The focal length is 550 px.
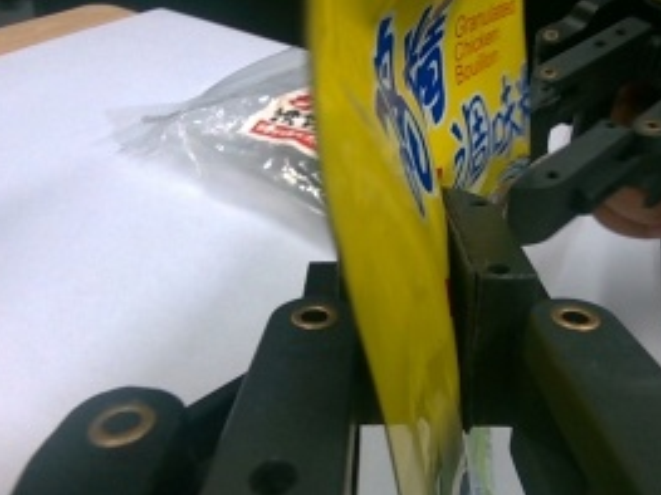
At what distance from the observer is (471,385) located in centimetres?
8.2

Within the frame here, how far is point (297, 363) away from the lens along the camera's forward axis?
6.8 centimetres

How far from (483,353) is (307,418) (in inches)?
1.32

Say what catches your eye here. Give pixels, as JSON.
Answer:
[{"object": "yellow pouch", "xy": [400, 209]}]

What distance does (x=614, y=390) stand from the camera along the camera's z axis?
58 mm

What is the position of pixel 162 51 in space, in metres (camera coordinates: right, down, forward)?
(-0.146, -0.172, 0.496)

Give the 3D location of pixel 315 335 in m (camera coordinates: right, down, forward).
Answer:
(-0.002, 0.012, 0.074)

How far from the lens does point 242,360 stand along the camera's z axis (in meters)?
0.239

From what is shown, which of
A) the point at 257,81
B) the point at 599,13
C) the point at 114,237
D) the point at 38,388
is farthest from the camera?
the point at 257,81

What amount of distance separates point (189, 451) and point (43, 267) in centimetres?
24.1

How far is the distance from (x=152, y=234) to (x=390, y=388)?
0.253m

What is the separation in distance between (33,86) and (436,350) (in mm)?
432

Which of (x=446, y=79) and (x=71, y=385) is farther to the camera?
(x=71, y=385)

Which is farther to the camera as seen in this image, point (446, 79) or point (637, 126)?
point (637, 126)

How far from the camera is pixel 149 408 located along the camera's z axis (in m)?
0.064

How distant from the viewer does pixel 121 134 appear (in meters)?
0.375

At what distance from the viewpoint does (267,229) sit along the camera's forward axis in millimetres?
312

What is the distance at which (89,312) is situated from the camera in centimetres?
25.2
